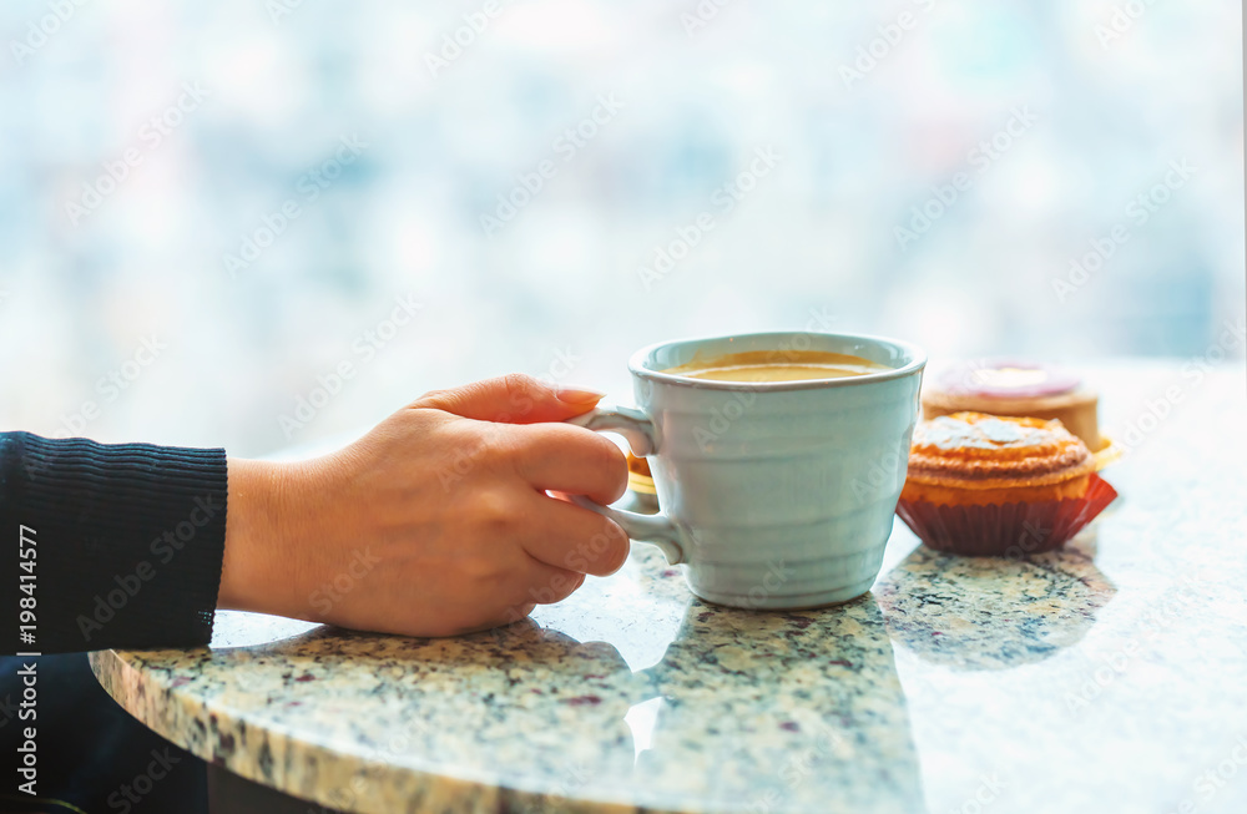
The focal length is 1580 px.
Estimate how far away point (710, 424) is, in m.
0.504
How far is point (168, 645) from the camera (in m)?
0.492
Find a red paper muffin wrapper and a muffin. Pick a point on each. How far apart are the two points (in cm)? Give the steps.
Red paper muffin wrapper: at (1004, 522), depth: about 56.4 cm
Muffin: at (999, 485), depth: about 56.2 cm
Offset across the image: about 1.4 cm
Depth offset = 56.4 - 56.2 = 0.2 cm
Distance = sqrt(offset across the image^2 + depth offset^2) = sqrt(1.4^2 + 0.2^2) = 1.4 cm
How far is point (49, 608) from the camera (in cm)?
48.4
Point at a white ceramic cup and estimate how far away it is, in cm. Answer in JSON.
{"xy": [771, 466], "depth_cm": 50.1}
